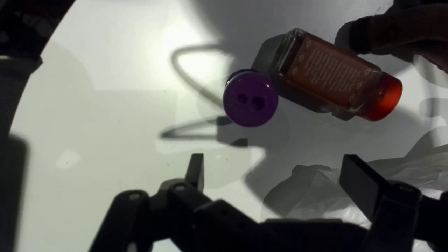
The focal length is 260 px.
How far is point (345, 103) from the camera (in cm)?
22.0
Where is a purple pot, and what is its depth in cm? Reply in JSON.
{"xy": [250, 98], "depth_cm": 20.5}
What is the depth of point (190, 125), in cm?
27.4
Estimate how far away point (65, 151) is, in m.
0.285
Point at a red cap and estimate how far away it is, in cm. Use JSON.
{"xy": [383, 97], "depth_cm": 21.7}
